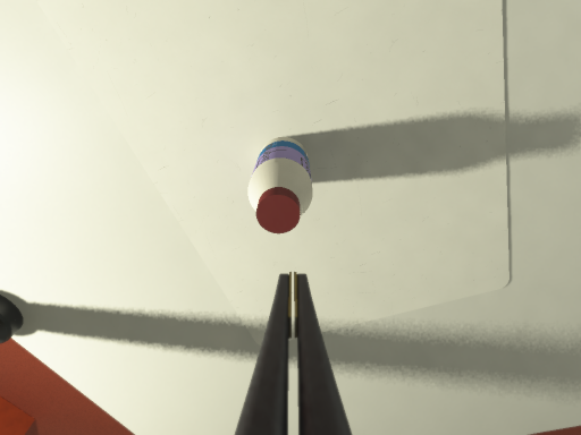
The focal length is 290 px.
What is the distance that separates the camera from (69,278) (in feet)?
1.238

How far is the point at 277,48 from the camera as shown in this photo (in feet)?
0.819

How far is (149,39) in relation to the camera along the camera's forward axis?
24.7 centimetres

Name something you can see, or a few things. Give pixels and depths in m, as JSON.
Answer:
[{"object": "bottle", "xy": [280, 185], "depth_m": 0.205}]

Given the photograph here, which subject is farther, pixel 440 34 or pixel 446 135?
pixel 446 135

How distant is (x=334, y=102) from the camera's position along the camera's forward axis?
0.270 metres

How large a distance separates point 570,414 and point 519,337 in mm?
254

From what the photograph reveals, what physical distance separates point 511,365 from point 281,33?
1.819ft

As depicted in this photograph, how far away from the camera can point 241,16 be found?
239 mm

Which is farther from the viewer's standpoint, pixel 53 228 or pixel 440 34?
pixel 53 228

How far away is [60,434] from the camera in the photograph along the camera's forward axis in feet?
6.261

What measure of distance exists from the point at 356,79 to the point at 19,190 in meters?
0.369

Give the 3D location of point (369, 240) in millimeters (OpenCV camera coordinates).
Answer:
(92, 27, 342)

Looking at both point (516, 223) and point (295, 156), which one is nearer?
point (295, 156)

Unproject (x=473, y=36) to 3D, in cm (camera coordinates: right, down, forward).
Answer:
(15.2, -15.0, 24.4)

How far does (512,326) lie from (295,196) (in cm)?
40.7

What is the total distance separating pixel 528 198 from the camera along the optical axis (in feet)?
1.038

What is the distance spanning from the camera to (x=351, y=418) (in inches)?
20.80
